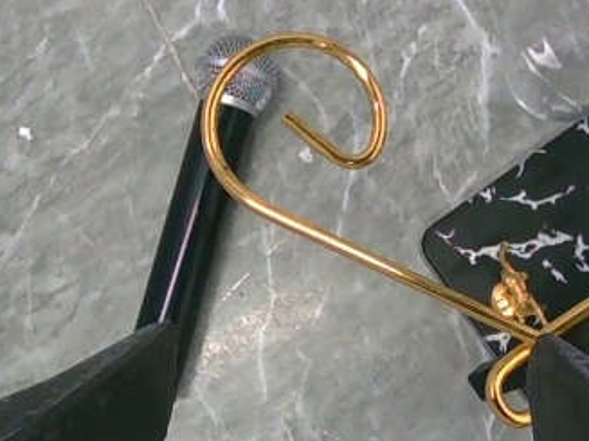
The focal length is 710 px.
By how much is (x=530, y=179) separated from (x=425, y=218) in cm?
7.2

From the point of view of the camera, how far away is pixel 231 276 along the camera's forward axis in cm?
46.6

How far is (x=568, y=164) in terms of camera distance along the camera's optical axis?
0.443 metres

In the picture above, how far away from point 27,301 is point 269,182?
173mm

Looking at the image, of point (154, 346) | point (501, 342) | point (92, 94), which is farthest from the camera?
point (92, 94)

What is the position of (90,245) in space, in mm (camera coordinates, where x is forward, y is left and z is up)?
(476, 131, -17)

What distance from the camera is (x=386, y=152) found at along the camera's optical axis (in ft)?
1.550

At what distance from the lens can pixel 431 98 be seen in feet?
1.563

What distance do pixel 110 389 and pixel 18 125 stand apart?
1.361 ft

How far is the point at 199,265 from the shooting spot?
44.0cm

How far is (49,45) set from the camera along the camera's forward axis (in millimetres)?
500

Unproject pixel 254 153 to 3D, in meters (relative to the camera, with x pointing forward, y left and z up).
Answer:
(0.478, 0.025, 0.044)

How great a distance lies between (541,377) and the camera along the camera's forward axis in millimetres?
131

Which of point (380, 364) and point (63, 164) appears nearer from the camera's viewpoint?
point (380, 364)

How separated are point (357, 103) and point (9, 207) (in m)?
0.238

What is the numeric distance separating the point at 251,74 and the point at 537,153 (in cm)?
18.8

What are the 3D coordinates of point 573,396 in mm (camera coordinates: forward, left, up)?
(108, -45, -28)

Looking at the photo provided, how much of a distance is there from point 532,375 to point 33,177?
414mm

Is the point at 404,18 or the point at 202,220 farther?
the point at 404,18

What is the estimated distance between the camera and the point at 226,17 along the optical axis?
495 mm

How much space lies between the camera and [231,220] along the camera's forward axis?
47.2 centimetres

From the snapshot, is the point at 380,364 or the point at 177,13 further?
the point at 177,13

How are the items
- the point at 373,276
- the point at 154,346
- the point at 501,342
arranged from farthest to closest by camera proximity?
the point at 373,276
the point at 501,342
the point at 154,346
